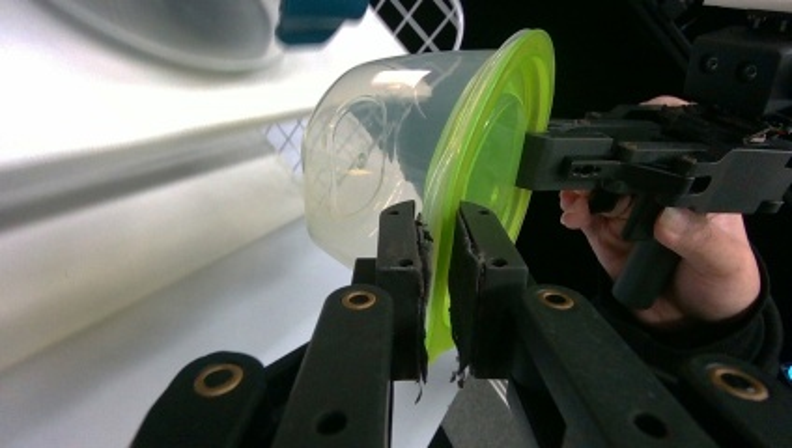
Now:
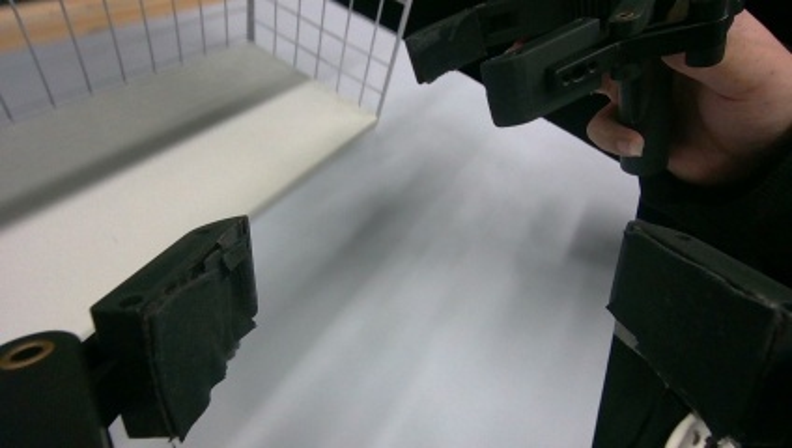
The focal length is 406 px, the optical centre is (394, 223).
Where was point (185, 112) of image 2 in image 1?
[159, 162]
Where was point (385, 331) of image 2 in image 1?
hidden
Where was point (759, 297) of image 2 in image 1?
on the gripper
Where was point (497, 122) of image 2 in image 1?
moved
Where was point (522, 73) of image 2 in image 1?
moved
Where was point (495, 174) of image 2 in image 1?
hidden
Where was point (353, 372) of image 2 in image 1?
hidden
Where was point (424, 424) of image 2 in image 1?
out of view
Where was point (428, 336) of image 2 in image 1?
hidden
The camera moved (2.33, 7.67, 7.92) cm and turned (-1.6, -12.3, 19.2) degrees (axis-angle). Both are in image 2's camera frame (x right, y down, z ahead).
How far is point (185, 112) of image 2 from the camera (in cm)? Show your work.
Match in image 1: (159, 162)
Lens distortion: small
Without the rotation = (159, 162) rotated by (1.6, 12.3, -19.2) degrees = (254, 217)
Parallax in y = 217 - 112 = 105 px
Pixels from centre = 217 - 223 = -6 px
Depth = (focal length * move down - pixels from centre * move ahead) / parallax = (406 * 7.67 - (-6) * 7.92) / 105 = (3114.02 - (-47.52)) / 105 = 3161.54 / 105 = 30.1 cm
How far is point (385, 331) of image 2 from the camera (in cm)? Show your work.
Match in image 1: hidden, so can't triangulate
Estimated depth: about 24.7 cm
